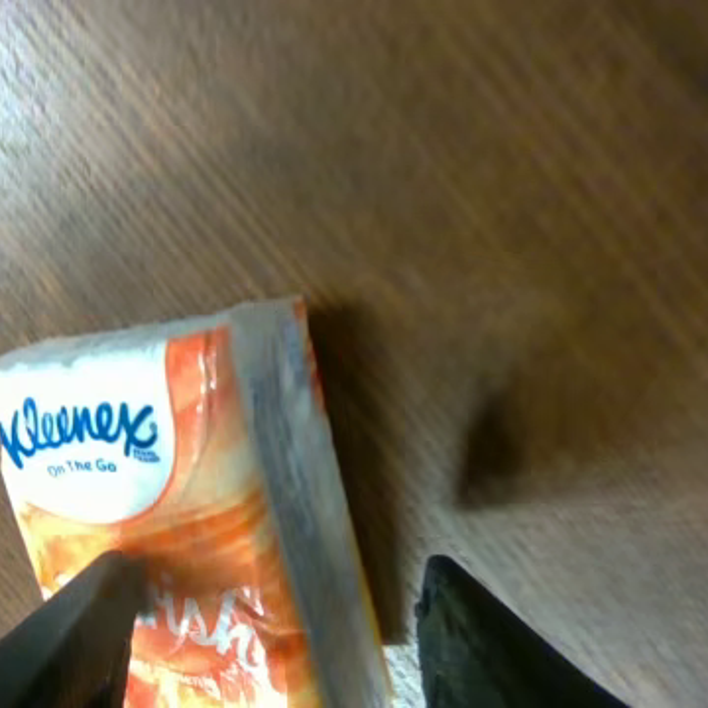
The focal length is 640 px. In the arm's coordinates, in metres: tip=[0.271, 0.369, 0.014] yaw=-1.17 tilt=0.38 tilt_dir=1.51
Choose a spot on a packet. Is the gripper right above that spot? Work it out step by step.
Packet: pixel (158, 419)
Spot straight below the gripper: (272, 586)
Offset right in the image ≈ -0.012 m
Offset up in the image ≈ 0.029 m
Image right, in the arm's axes = (cos(yaw), sin(yaw)) = (cos(-1.17), sin(-1.17)) = (0.390, -0.921)
Image up, in the arm's axes = (-sin(yaw), cos(yaw)) = (0.921, 0.390)
Move = offset right × image right + offset up × image up = -0.012 × (0.390, -0.921) + 0.029 × (0.921, 0.390) = (0.022, 0.022) m
New position = tip + move = (0.271, 0.369) + (0.022, 0.022) = (0.293, 0.391) m
Length of the move = √(0.022² + 0.022²) = 0.031 m
Lined up (within 0.02 m)? 0.031 ≥ 0.02, so no
